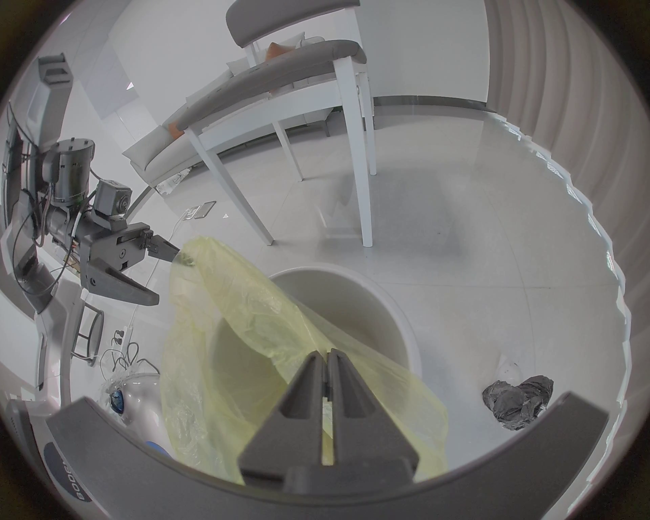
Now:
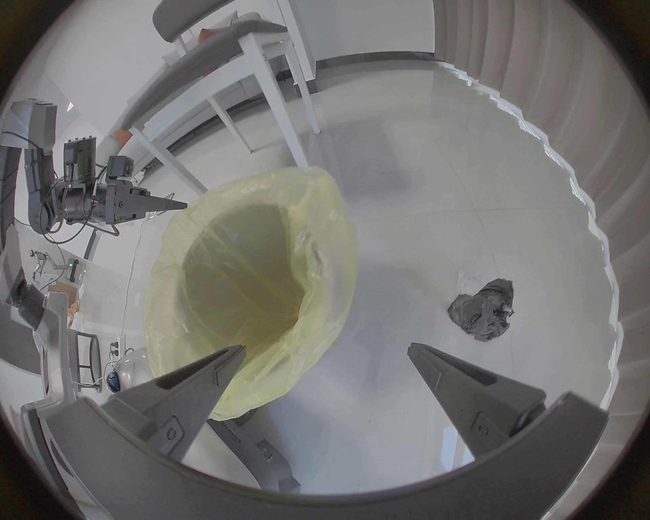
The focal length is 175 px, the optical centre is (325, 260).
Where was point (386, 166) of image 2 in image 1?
[443, 226]
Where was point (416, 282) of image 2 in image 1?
[459, 360]
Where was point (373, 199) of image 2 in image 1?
[427, 261]
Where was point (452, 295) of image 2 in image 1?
[490, 378]
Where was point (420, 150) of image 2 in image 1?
[477, 213]
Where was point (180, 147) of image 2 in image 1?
[230, 155]
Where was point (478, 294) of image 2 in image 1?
[519, 387]
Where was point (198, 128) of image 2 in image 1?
[250, 141]
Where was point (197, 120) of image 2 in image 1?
[254, 134]
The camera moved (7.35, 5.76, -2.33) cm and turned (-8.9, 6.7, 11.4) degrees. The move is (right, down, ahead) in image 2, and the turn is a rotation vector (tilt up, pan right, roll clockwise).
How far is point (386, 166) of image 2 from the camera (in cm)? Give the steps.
Same point in image 1: (443, 226)
Lens distortion: too large to triangulate
Depth ≈ 49.0 cm
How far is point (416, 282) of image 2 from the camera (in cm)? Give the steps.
Same point in image 1: (459, 360)
Lens distortion: too large to triangulate
Depth ≈ 35.8 cm
